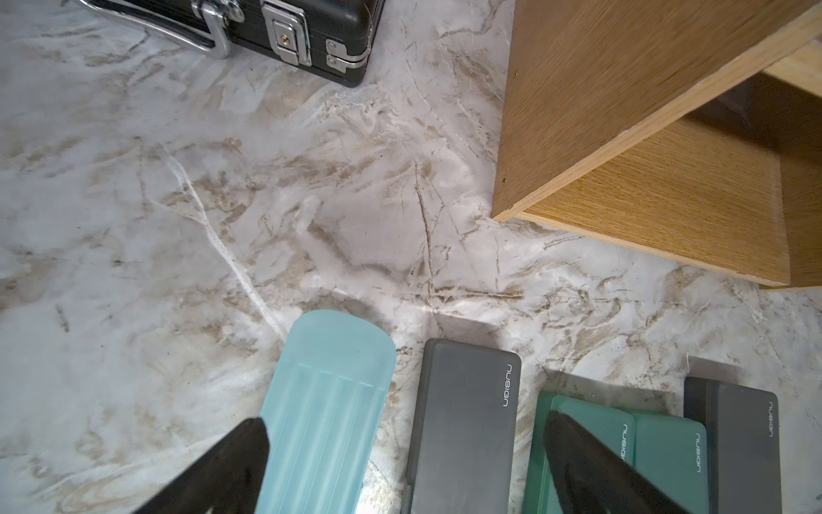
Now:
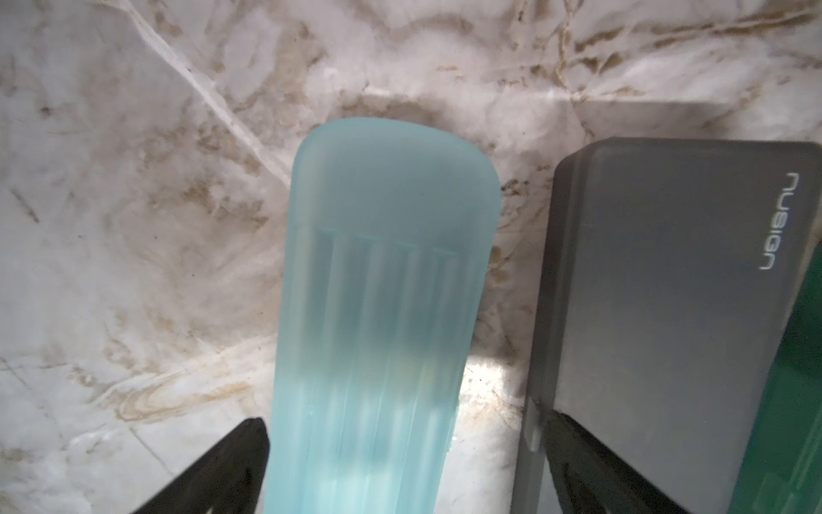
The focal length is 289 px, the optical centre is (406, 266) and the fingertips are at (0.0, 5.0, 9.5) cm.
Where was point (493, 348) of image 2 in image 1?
[387, 446]
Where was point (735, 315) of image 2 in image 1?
[496, 428]
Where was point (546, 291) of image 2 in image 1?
[418, 410]
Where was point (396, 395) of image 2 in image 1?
[327, 470]
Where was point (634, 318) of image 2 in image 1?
[454, 426]
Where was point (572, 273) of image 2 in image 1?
[427, 401]
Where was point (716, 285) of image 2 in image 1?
[487, 412]
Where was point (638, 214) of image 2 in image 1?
[454, 375]
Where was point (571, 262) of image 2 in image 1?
[427, 395]
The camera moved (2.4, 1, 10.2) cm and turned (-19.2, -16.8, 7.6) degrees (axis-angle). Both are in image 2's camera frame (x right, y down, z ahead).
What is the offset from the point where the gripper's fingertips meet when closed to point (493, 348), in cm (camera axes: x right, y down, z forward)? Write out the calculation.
In image 1: (387, 446)
Lens distortion: small, but non-square pixels can throw off triangulation
Depth by eye ≈ 12.7 cm
Right of the camera ≈ 3.9 cm
Down from the camera ≈ 3.4 cm
From the fingertips = (right, down, depth) − fingertips = (3.9, 3.4, 12.7) − (0.0, 5.0, 9.5) = (3.9, -1.6, 3.2) cm
Is that point where the fingertips would close? no
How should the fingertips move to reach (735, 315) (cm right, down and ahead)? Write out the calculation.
In image 1: (496, 428)
Lens distortion: small
Without the rotation = (496, 428) rotated by (19.2, 16.8, -7.6) degrees = (600, 313)
Parallax in x = 600 − 735 = -135 px
Pixels from centre = 600 − 406 = 194 px
Depth = (focal length × move right − pixels from centre × move ahead) / parallax = (289 × 2.4 − 194 × 10.2) / (-135) = (693.6 − 1978.8) / (-135) = -1285.2 / (-135) = 9.5 cm
Right of the camera = (x − centre x) × depth / focal length = (735 − 406) × 9.5 / 289 = 10.8 cm
Down from the camera = (y − centre y) × depth / focal length = (315 − 266) × 9.5 / 289 = 1.6 cm
From the fingertips = (right, down, depth) − fingertips = (10.8, 1.6, 9.5) − (0.0, 5.0, 9.5) = (10.8, -3.4, 0.0) cm
Is that point where the fingertips would close? no
